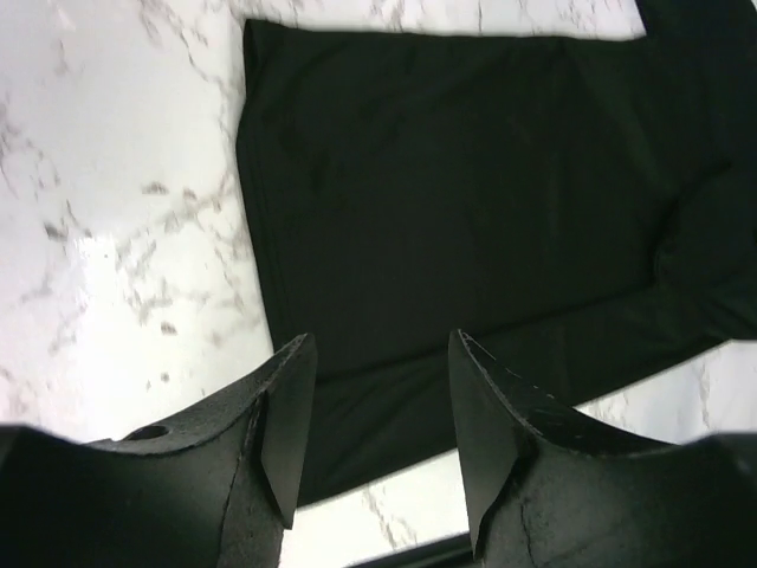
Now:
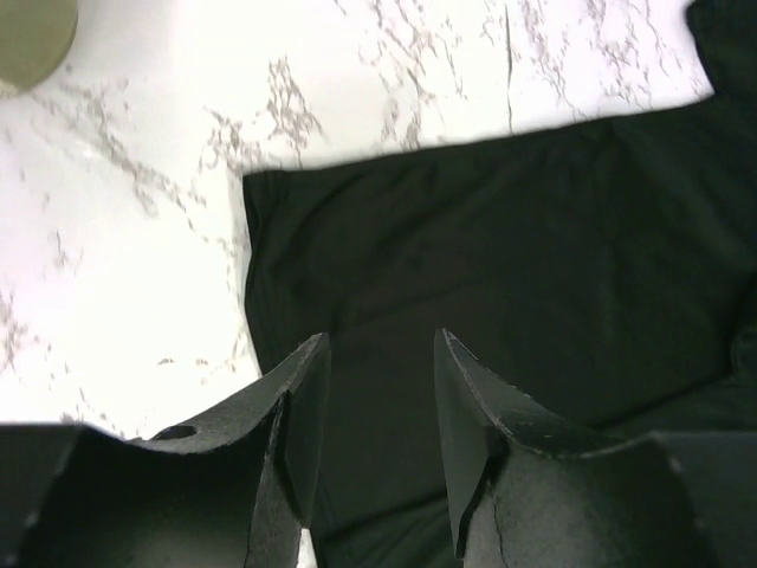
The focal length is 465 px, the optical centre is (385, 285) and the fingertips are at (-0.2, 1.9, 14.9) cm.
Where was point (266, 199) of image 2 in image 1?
[264, 49]
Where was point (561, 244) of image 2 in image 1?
[518, 141]
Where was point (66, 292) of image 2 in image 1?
[64, 103]
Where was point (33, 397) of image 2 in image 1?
[19, 203]
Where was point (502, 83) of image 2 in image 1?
out of view
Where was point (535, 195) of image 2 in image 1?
[498, 93]
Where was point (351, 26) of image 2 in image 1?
out of view
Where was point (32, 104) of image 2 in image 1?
out of view
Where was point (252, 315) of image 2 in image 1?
[242, 158]
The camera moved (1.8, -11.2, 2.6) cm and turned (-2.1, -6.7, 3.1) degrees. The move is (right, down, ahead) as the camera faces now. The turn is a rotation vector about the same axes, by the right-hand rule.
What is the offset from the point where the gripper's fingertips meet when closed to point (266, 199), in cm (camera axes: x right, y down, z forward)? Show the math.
Same point in image 1: (264, 49)
Lens distortion: small
Corrected for the turn = (264, 49) rotated by (2.1, 6.7, -3.1) degrees = (306, 39)
Parallax in y = 39 − 199 = -160 px
Pixels from centre = 39 − 285 = -246 px
Depth = (focal length × move down − pixels from centre × move ahead) ÷ parallax = (465 × (-11.2) − (-246) × 2.6) ÷ (-160) = (-5208 − (-639.6)) ÷ (-160) = -4568.4 ÷ (-160) = 28.6 cm
Right of the camera = (x − centre x) × depth ÷ focal length = (266 − 385) × 28.6 ÷ 465 = -7.3 cm
Down from the camera = (y − centre y) × depth ÷ focal length = (199 − 285) × 28.6 ÷ 465 = -5.3 cm
From the fingertips = (right, down, depth) − fingertips = (-7.3, -5.3, 28.6) − (-0.2, 1.9, 14.9) = (-7.1, -7.2, 13.7) cm
Between the fingers? no
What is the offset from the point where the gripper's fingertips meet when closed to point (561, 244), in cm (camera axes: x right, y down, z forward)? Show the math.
Same point in image 1: (518, 141)
Lens distortion: small
Corrected for the turn = (518, 141) rotated by (2.1, 6.7, -3.1) degrees = (572, 107)
Parallax in y = 107 − 244 = -137 px
Pixels from centre = 107 − 285 = -178 px
Depth = (focal length × move down − pixels from centre × move ahead) ÷ parallax = (465 × (-11.2) − (-178) × 2.6) ÷ (-137) = (-5208 − (-462.8)) ÷ (-137) = -4745.2 ÷ (-137) = 34.6 cm
Right of the camera = (x − centre x) × depth ÷ focal length = (561 − 385) × 34.6 ÷ 465 = 13.1 cm
Down from the camera = (y − centre y) × depth ÷ focal length = (244 − 285) × 34.6 ÷ 465 = -3.1 cm
From the fingertips = (right, down, depth) − fingertips = (13.1, -3.1, 34.6) − (-0.2, 1.9, 14.9) = (13.3, -5.0, 19.7) cm
Between the fingers? no
